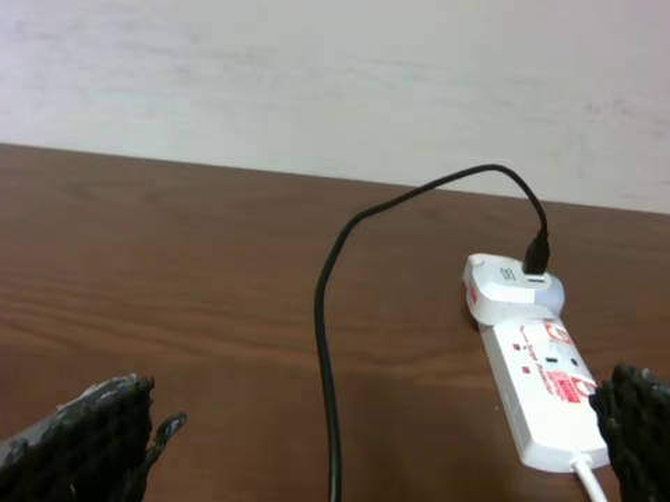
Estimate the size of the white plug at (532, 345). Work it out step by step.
True span ≈ 16.2 cm
Edge pixels: (502, 257), (575, 470)
Apparent span = √((575 - 502)² + (470 - 257)²) = 225 px
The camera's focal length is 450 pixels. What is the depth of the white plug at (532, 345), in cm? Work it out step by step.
Depth = focal length × true span / apparent span = 450 × 16.2 / 225 = 32.4 cm
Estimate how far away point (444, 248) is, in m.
0.483
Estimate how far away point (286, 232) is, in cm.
48.2
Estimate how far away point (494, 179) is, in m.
0.622
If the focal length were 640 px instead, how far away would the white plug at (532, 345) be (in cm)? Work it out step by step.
Depth = focal length × true span / apparent span = 640 × 16.2 / 225 = 46.1 cm
